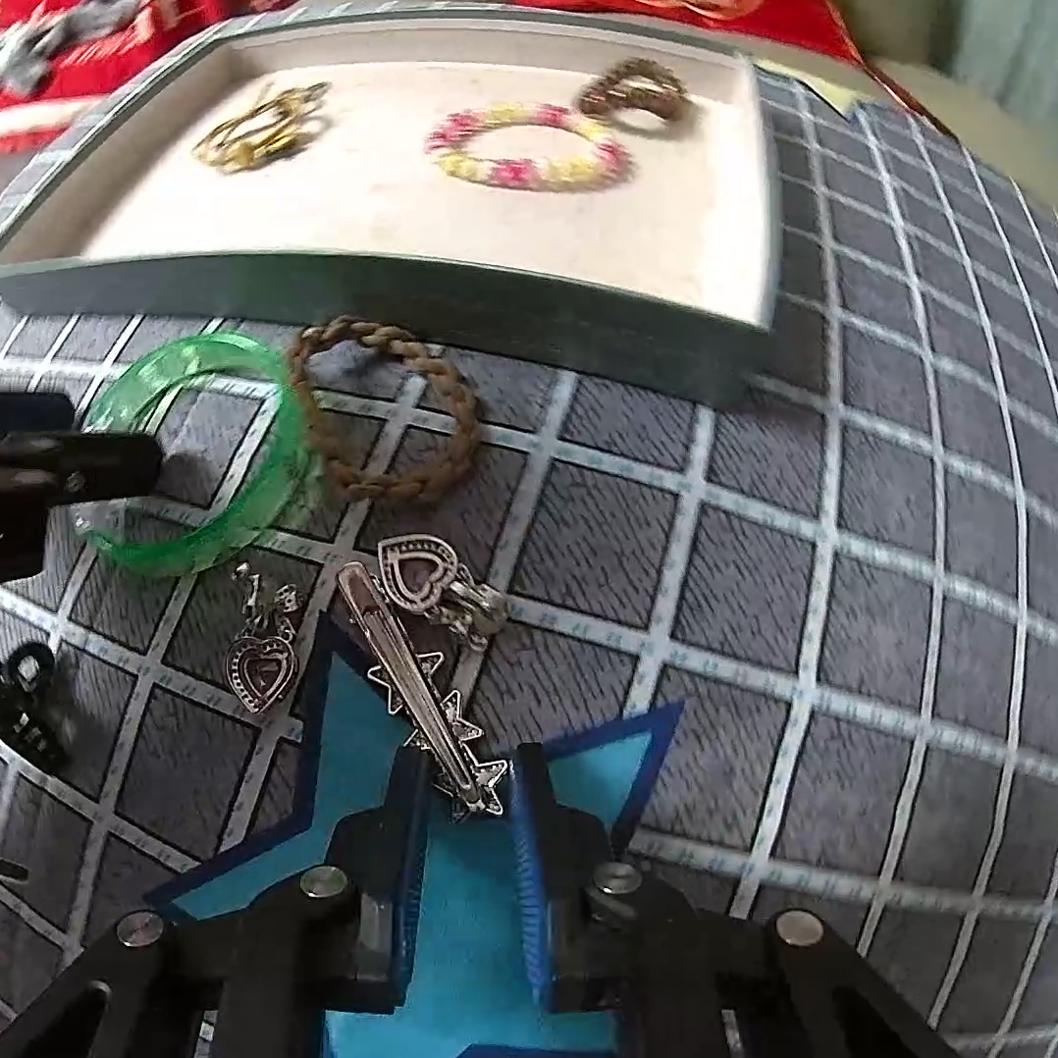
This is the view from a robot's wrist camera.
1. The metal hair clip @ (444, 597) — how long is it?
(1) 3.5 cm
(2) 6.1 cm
(1)
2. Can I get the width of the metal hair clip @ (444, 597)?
1.6 cm.
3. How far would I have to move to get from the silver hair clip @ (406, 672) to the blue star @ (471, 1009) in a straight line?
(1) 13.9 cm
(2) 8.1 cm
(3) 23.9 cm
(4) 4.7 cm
(2)
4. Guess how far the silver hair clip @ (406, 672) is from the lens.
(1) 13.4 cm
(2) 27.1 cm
(1)
